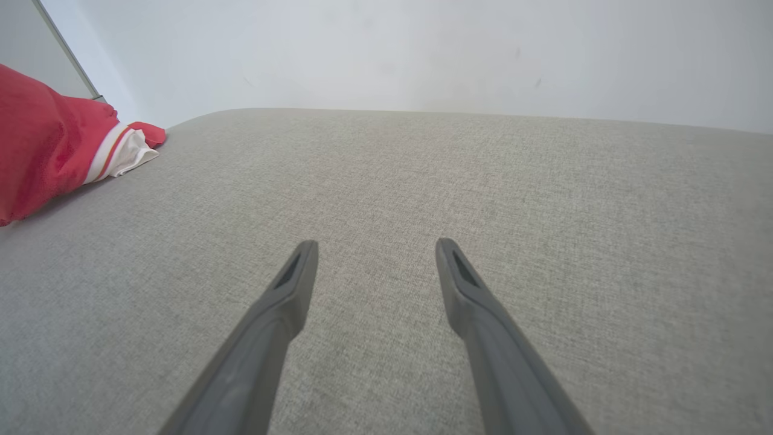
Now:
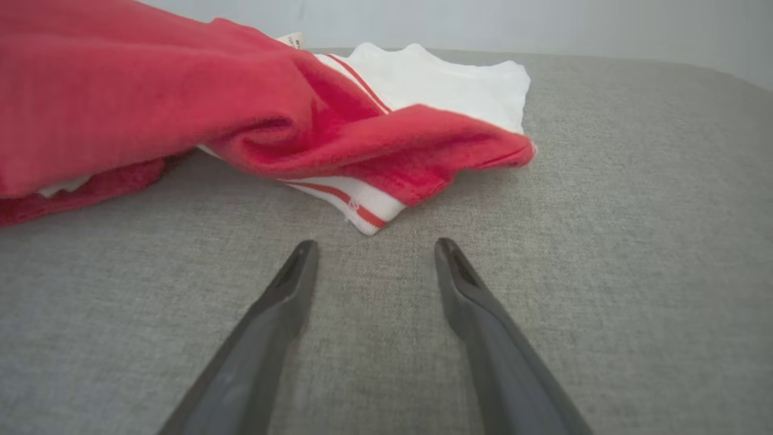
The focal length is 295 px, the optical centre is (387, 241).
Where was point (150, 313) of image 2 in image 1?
[642, 388]
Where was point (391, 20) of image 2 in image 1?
[646, 87]
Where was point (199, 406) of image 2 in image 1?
on the gripper
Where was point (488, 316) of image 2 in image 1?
on the gripper
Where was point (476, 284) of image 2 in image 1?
on the gripper
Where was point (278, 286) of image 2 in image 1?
on the gripper
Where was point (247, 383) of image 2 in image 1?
on the gripper
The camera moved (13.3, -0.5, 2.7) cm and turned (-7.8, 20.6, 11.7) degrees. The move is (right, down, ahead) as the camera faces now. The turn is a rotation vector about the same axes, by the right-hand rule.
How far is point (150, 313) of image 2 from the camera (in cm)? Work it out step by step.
In image 1: (642, 388)
Lens distortion: too large to triangulate
Estimated depth ~ 9.8 cm
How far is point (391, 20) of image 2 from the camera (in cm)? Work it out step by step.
In image 1: (646, 87)
Lens distortion: too large to triangulate
Estimated depth ~ 38.6 cm
